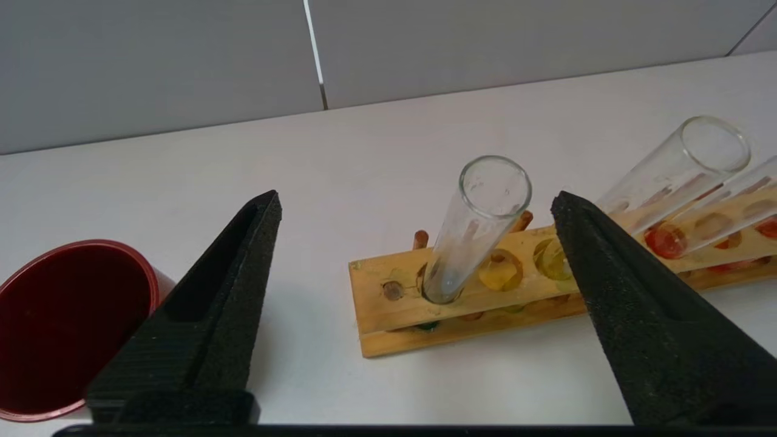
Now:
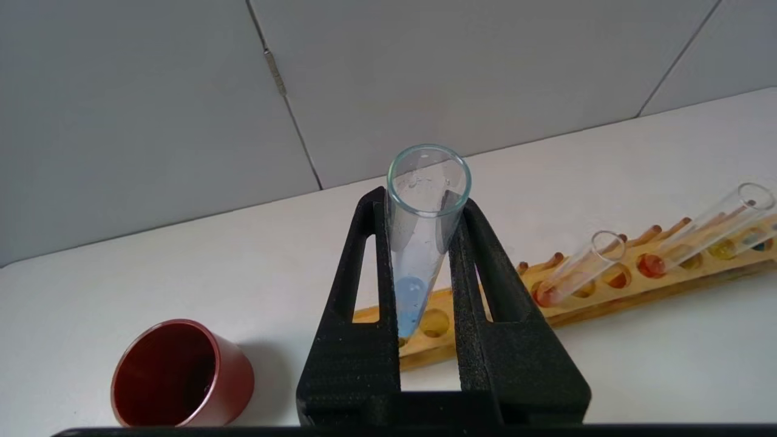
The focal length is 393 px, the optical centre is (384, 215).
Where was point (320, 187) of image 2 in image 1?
[326, 106]
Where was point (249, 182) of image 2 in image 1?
[230, 82]
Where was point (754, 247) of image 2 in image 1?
out of view
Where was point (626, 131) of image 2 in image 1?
[708, 74]
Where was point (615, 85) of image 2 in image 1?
[717, 0]
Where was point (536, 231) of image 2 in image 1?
[603, 179]
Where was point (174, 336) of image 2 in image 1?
[92, 266]
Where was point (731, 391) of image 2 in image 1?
out of view
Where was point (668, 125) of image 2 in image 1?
[760, 70]
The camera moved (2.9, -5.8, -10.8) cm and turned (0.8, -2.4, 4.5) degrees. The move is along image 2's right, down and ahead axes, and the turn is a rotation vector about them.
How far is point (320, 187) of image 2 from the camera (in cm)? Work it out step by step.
In image 1: (326, 106)
Lens distortion: small
With the camera's turn undone = (326, 106) rotated by (-0.8, 2.4, -4.5) degrees = (335, 117)
Disparity in y = 117 - 187 = -70 px
Pixels from centre = 117 - 215 = -98 px
Depth = (focal length * move down - pixels from centre * move ahead) / disparity = (393 * (-5.8) - (-98) * (-10.8)) / (-70) = (-2279.4 - 1058.4) / (-70) = -3337.8 / (-70) = 47.7 cm
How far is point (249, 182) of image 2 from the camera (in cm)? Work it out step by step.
In image 1: (230, 82)
Lens distortion: small
With the camera's turn undone = (230, 82) rotated by (-0.8, 2.4, -4.5) degrees = (240, 102)
Disparity in y = 102 - 182 = -80 px
Pixels from centre = 102 - 215 = -113 px
Depth = (focal length * move down - pixels from centre * move ahead) / disparity = (393 * (-5.8) - (-113) * (-10.8)) / (-80) = (-2279.4 - 1220.4) / (-80) = -3499.8 / (-80) = 43.7 cm
